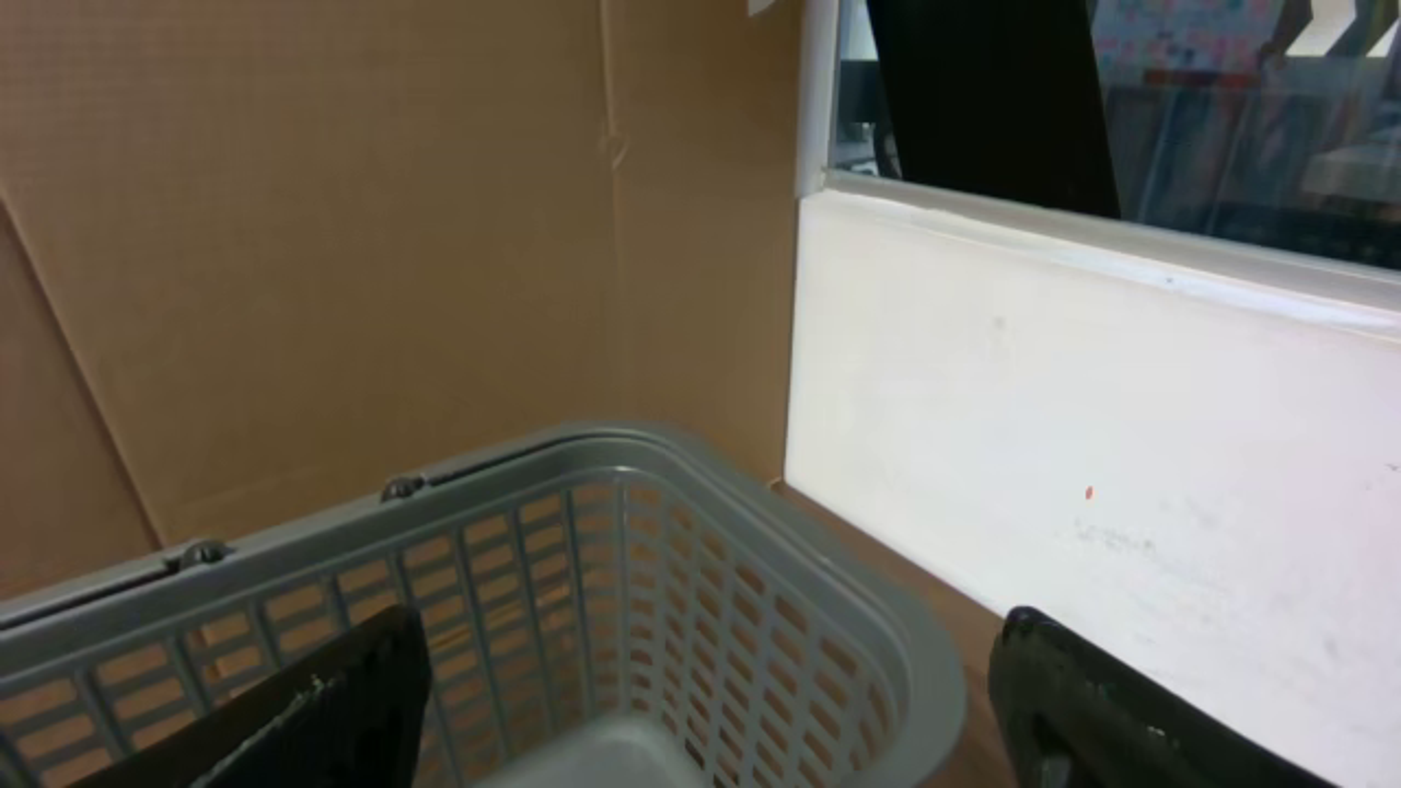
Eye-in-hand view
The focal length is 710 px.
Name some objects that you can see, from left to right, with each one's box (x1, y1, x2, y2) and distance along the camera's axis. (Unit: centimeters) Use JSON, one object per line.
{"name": "gray plastic basket", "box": [0, 425, 965, 788], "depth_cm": 50.1}
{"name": "brown cardboard sheet", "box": [0, 206, 158, 600], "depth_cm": 43.6}
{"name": "brown cardboard sheet", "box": [0, 0, 622, 543], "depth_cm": 46.6}
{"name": "brown cardboard sheet", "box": [604, 0, 801, 479], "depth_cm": 62.2}

